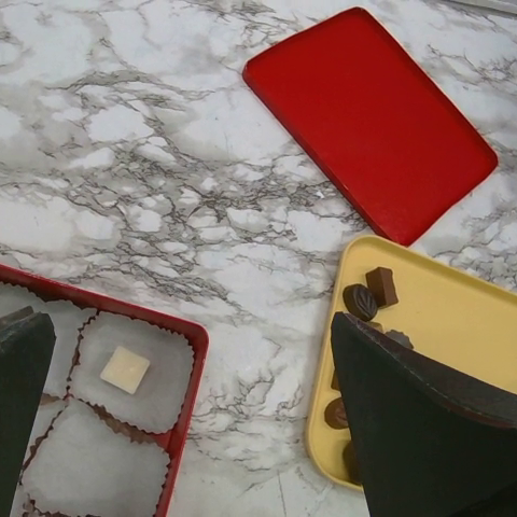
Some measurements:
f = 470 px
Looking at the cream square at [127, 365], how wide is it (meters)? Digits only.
0.026
